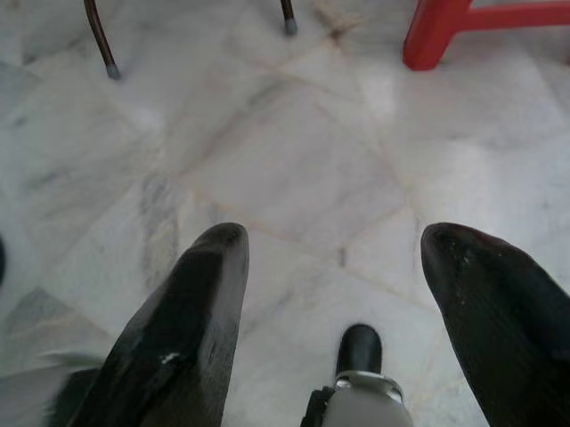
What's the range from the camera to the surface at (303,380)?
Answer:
Its depth is about 63.3 cm.
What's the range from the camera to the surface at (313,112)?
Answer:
Its depth is about 75.6 cm.
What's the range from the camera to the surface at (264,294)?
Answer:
Its depth is about 67.5 cm.
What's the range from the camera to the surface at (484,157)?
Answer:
Its depth is about 68.6 cm.
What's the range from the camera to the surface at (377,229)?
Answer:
Its depth is about 67.1 cm.
